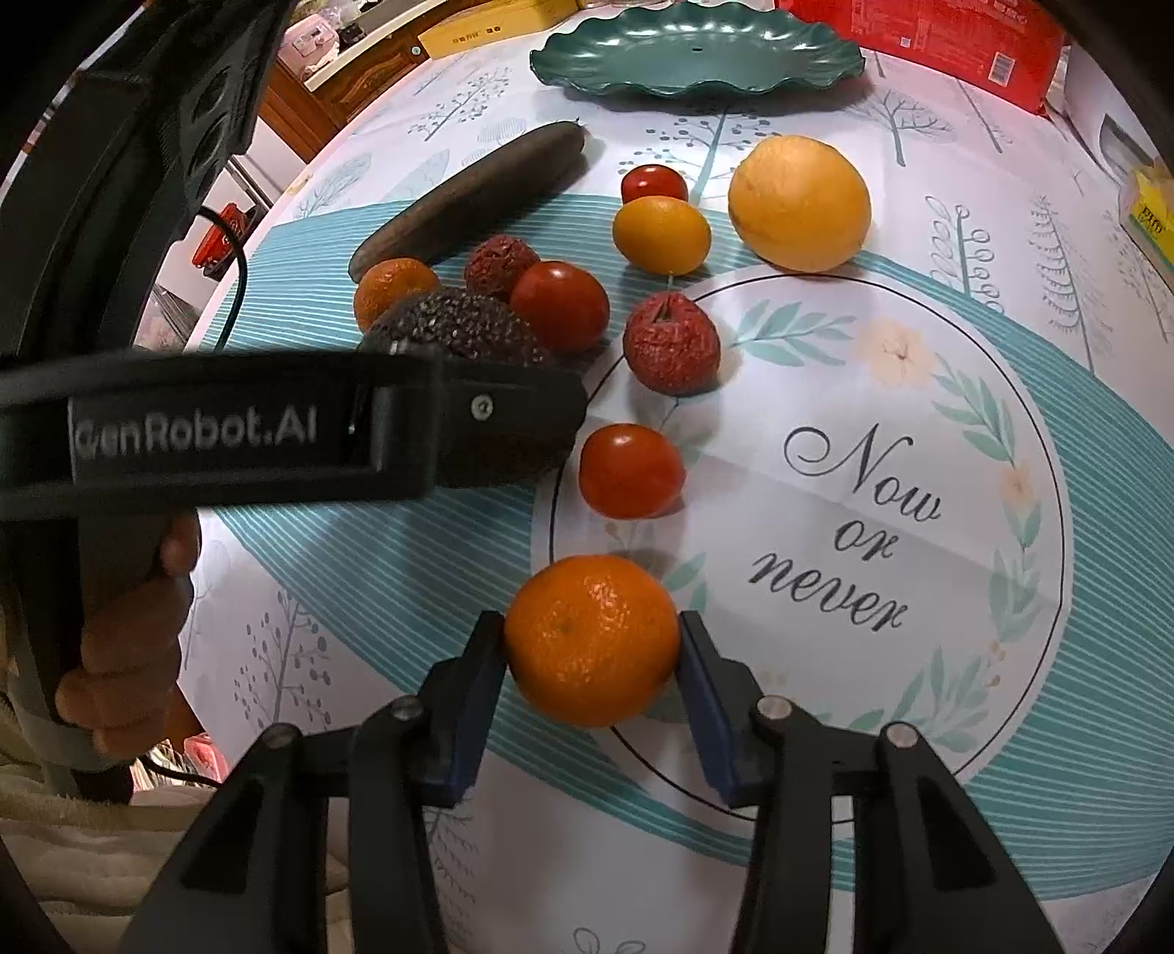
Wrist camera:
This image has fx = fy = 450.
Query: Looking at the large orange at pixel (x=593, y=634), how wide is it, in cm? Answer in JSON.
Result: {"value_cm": 4.2}
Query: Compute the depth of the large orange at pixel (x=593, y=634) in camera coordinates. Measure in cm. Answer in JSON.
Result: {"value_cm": 9.6}
